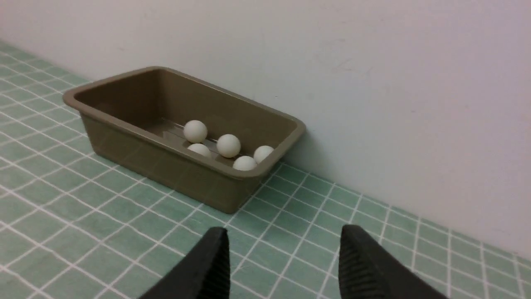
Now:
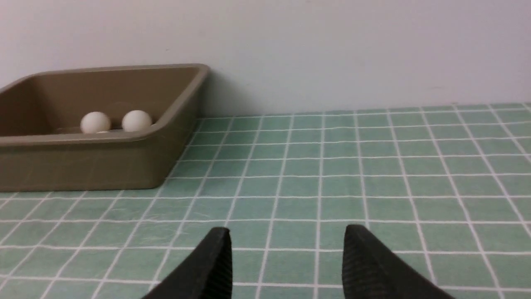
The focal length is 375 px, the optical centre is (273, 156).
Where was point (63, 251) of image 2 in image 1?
[145, 239]
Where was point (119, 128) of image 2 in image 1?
[212, 141]
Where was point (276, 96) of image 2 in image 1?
[354, 173]
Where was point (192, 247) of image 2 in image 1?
[246, 287]
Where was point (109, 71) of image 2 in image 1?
[228, 94]
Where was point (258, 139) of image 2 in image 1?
[324, 206]
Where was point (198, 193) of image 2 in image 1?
[262, 236]
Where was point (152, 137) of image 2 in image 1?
[250, 179]
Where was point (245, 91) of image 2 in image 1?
[330, 157]
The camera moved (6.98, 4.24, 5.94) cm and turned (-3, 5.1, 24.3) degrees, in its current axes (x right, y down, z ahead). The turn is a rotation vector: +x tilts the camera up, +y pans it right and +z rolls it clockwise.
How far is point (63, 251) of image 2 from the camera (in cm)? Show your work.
In image 1: (145, 239)
Lens distortion: small
Without the rotation = (145, 239) rotated by (3, -5.1, -24.3) degrees = (152, 274)
Shift in x = 152 − 63 = 89 px
Pixels from centre = 152 − 273 = -121 px
Depth = (focal length × move right − pixels from centre × move ahead) / shift = (375 × 6.98 − (-121) × 5.94) / 89 = (2617.5 − (-718.74)) / 89 = 3336.24 / 89 = 37.5 cm
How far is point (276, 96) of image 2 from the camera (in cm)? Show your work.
In image 1: (354, 173)
Lens distortion: small
Without the rotation = (354, 173) rotated by (3, -5.1, -24.3) degrees = (316, 126)
Shift in x = 316 − 276 = 40 px
Pixels from centre = 316 − 273 = 43 px
Depth = (focal length × move right − pixels from centre × move ahead) / shift = (375 × 6.98 − 43 × 5.94) / 40 = (2617.5 − 255.42) / 40 = 2362.08 / 40 = 59.1 cm
